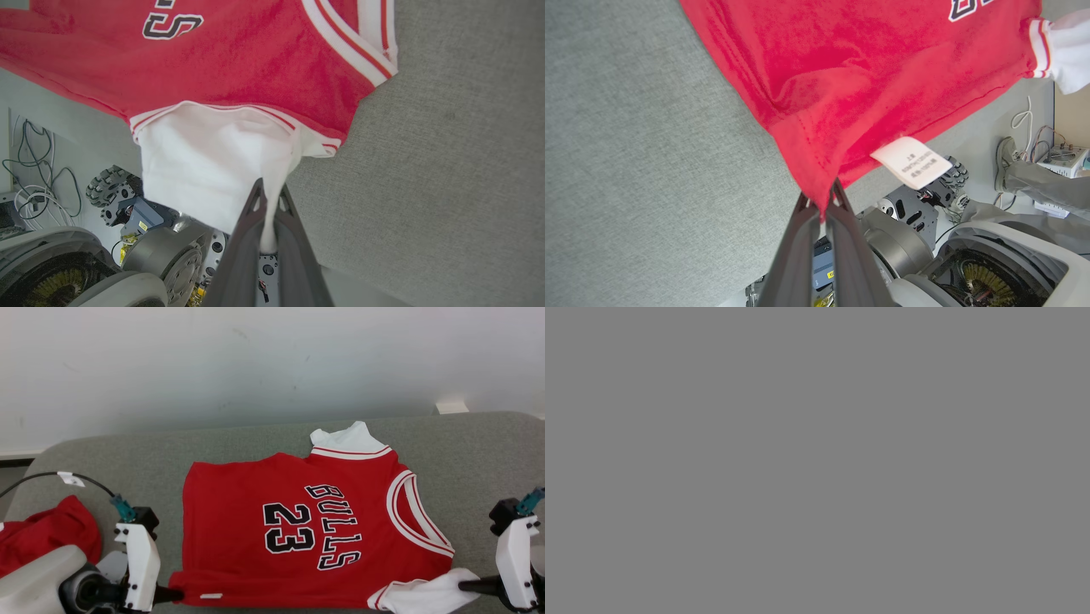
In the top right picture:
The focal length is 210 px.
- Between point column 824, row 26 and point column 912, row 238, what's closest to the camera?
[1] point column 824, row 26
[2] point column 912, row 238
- 1
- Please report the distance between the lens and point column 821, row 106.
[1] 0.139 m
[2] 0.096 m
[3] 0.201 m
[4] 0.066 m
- 1
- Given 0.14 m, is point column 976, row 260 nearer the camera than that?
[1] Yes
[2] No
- 2
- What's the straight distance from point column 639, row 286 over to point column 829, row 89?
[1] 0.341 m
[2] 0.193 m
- 2
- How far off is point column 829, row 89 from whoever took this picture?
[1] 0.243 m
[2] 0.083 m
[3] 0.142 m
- 3
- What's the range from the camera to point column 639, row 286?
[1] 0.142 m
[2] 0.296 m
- 1
